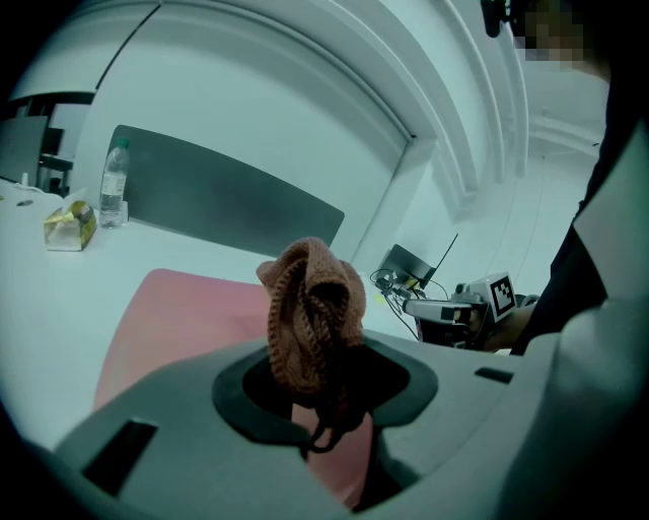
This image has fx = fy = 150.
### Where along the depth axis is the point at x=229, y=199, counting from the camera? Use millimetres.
about 367 mm

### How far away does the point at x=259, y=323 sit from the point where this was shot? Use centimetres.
about 24.2 cm

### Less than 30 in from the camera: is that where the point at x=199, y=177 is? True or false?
true

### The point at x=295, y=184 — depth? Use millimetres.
about 679 mm

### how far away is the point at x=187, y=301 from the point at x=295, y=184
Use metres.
about 0.648 m

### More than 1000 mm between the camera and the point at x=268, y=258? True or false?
false

